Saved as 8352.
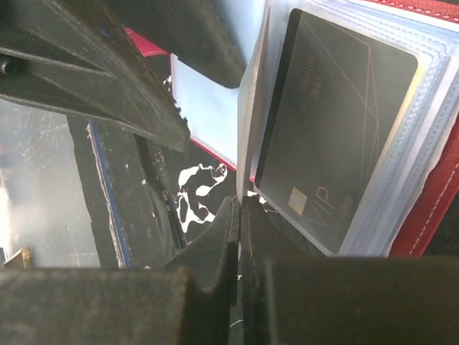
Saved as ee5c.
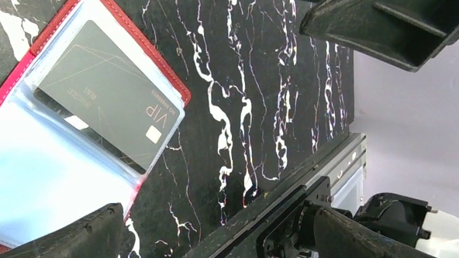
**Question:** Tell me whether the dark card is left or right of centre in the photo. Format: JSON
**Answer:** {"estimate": "left"}

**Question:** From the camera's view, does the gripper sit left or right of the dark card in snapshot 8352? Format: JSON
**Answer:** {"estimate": "left"}

